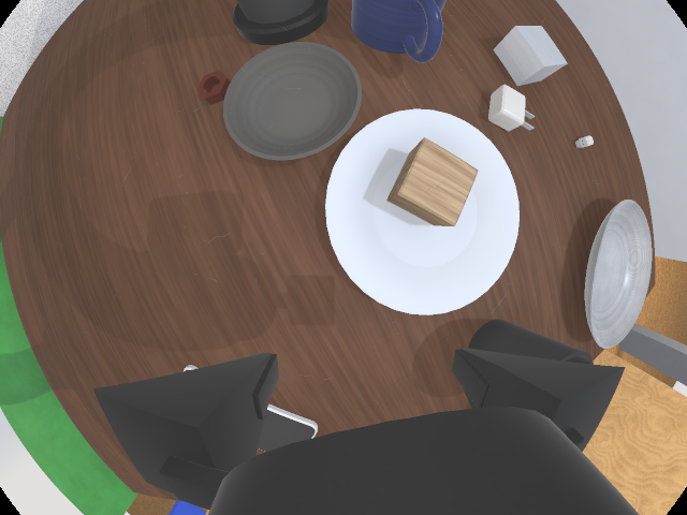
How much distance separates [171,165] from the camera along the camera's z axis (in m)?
0.18

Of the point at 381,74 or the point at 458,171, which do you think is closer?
the point at 458,171

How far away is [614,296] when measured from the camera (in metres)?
0.19

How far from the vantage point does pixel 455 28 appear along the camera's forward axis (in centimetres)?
16.3

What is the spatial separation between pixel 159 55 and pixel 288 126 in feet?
0.64

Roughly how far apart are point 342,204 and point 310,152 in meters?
0.04

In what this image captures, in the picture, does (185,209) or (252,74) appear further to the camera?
(185,209)

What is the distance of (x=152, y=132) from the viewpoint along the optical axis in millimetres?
175

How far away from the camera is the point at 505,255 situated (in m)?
0.17

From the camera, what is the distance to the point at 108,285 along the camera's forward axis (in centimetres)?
19.4

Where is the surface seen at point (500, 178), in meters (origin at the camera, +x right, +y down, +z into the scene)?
(0.123, -0.062, 0.168)

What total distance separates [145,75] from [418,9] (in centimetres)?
26.8

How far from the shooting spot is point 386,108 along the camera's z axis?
0.578ft

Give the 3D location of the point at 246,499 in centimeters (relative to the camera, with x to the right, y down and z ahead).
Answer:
(-0.9, 2.3, 1.6)

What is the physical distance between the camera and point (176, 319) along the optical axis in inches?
7.79

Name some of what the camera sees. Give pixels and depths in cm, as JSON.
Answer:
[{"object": "plug", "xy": [508, 108], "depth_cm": 15.0}, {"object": "block", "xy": [433, 185], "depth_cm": 13.9}, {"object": "bowl", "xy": [292, 101], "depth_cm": 17.1}, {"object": "nut", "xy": [210, 84], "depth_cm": 16.6}, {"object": "plate", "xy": [407, 243], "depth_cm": 18.6}, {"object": "mug", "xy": [399, 26], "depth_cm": 13.2}]

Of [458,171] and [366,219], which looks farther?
[366,219]

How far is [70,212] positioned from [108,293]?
0.407 ft
